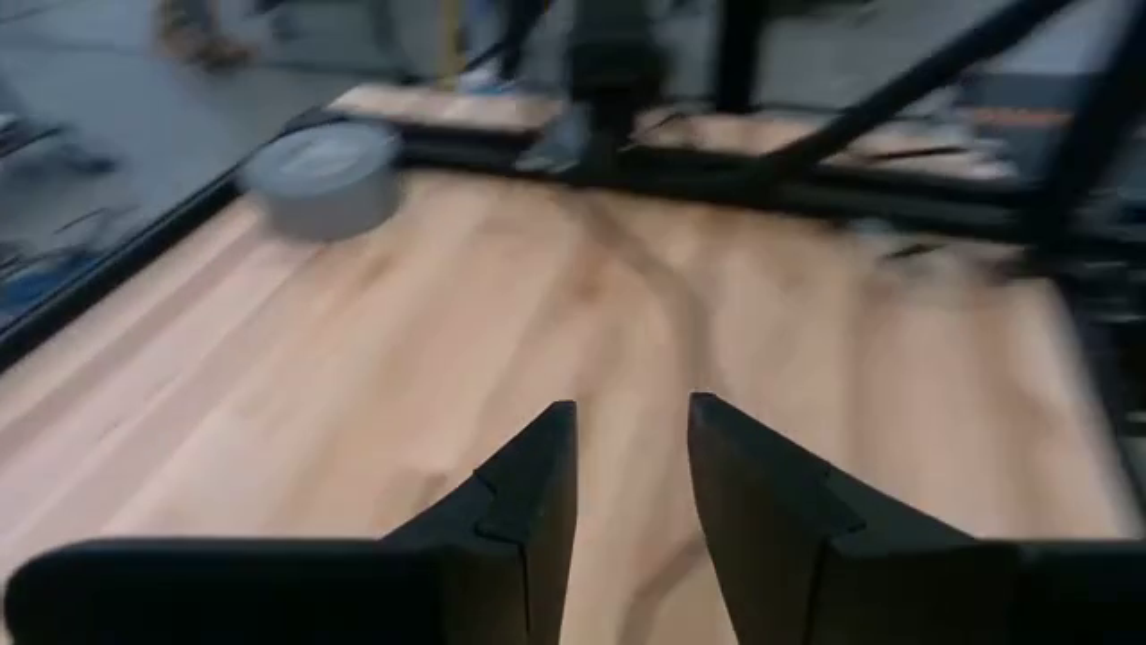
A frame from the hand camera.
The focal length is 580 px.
### 3 inches: is the spool wider than that? (yes/no)
yes

### How far does the camera sit from the spool? Reply in plain English.
Maybe 20.1 inches.

